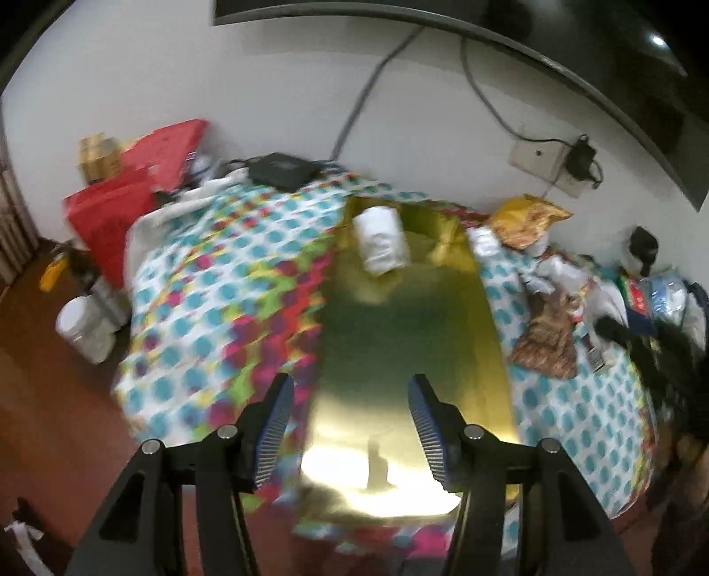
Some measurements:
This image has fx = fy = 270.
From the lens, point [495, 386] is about 20.3 centimetres away.
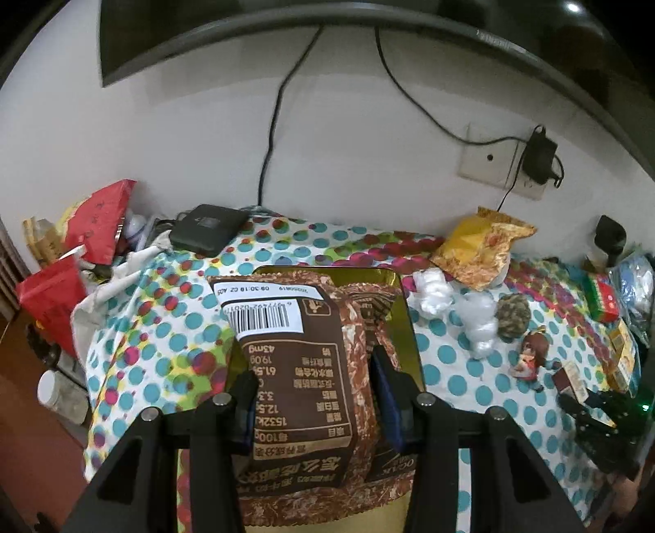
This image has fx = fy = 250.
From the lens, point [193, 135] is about 32.1 centimetres away.
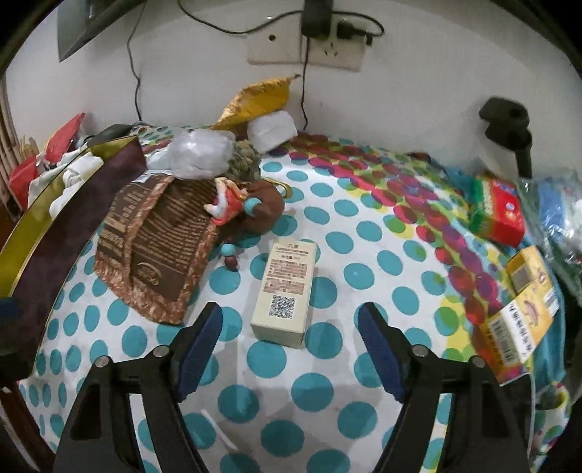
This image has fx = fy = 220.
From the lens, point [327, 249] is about 17.9 centimetres away.
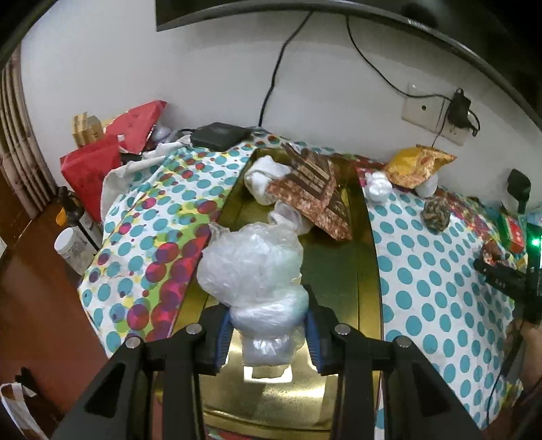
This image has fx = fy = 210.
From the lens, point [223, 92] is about 40.7 centimetres away.
